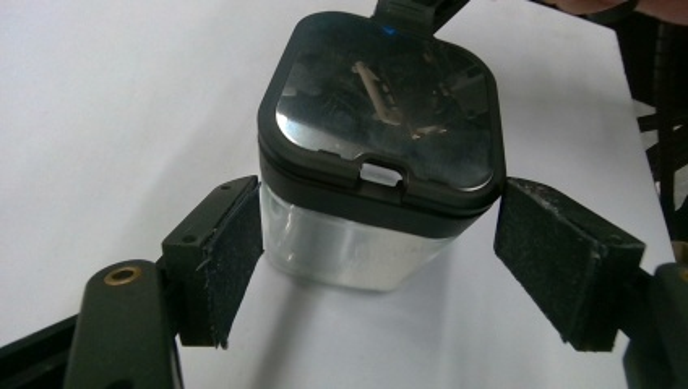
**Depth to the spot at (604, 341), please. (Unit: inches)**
2.9in.

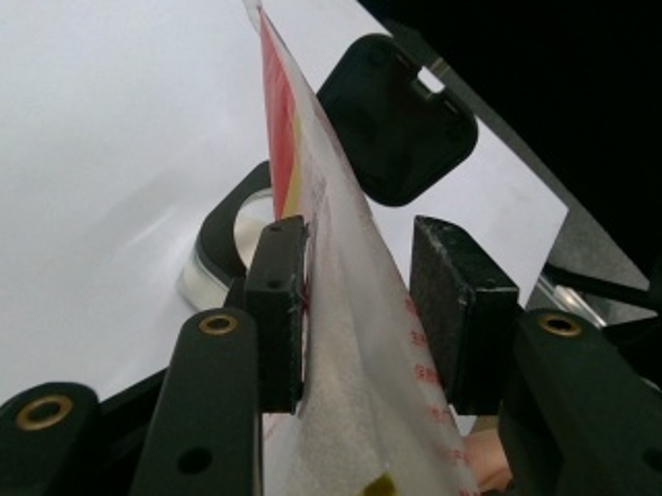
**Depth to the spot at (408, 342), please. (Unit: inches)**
3.2in.

